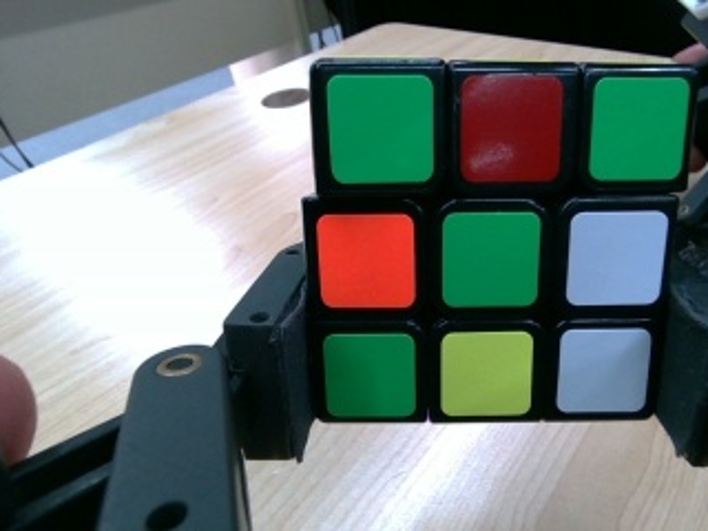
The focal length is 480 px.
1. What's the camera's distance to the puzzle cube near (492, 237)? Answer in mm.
approx. 80 millimetres
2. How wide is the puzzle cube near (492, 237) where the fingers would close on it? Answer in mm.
approx. 61 millimetres
